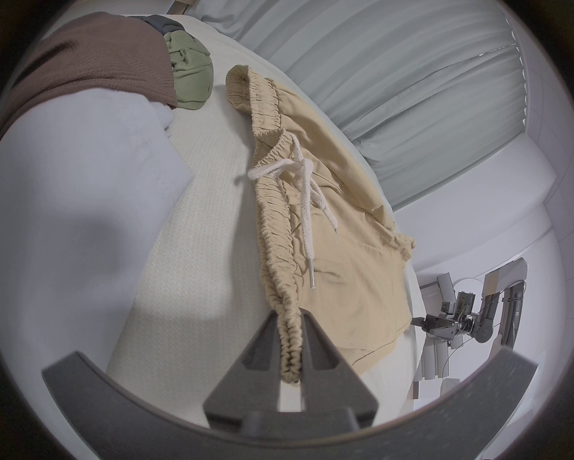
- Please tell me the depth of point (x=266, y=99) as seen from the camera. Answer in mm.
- 123 mm
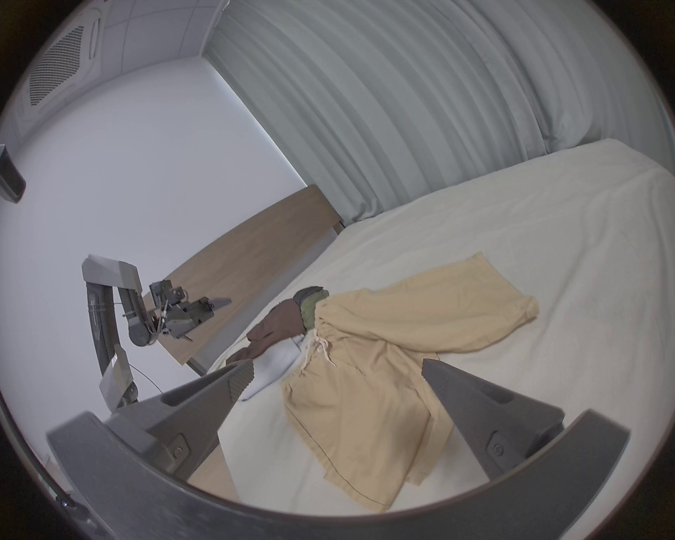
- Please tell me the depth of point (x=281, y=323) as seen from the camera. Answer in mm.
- 591 mm
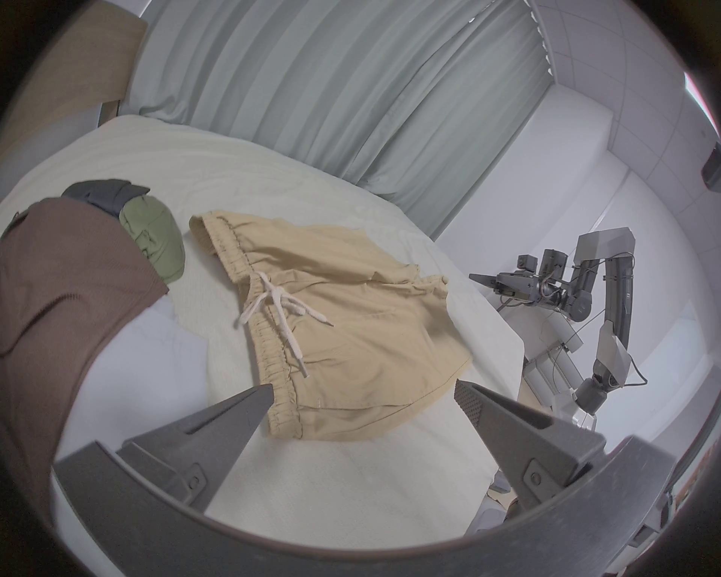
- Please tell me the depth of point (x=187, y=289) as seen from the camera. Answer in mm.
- 178 mm
